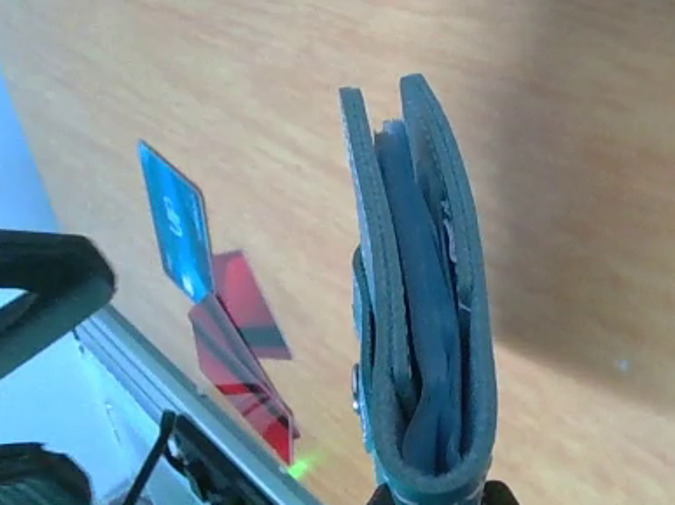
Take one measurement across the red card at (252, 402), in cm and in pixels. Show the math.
Physical size ≈ 9.7 cm
Opposite edges: (192, 308), (291, 461)
Apparent size = √((291 - 192)² + (461 - 308)²) = 182 px
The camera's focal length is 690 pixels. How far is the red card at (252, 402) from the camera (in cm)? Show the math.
Distance = focal length × physical size / apparent size = 690 × 9.7 / 182 = 36.8 cm
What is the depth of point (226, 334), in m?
0.349
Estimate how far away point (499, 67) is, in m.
0.150
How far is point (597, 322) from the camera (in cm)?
16.3
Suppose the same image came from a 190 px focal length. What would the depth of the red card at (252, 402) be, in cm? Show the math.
Distance = focal length × physical size / apparent size = 190 × 9.7 / 182 = 10.1 cm
